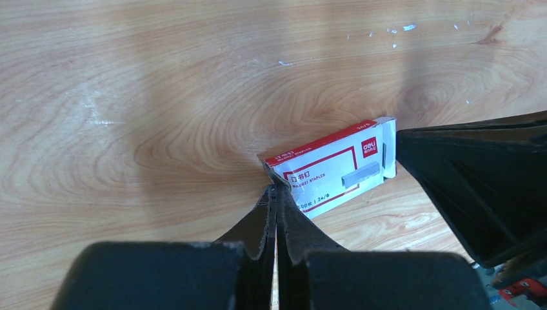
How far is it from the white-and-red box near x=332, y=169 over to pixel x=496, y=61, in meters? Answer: Looks like 0.152 meters.
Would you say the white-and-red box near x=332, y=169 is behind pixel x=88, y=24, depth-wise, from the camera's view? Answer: Yes.
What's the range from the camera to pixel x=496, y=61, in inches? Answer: Somewhere near 7.6 inches.
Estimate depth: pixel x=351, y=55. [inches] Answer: Approximately 5.8 inches.
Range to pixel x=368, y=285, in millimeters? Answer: That's 30 millimeters.
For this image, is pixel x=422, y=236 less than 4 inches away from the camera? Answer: No.
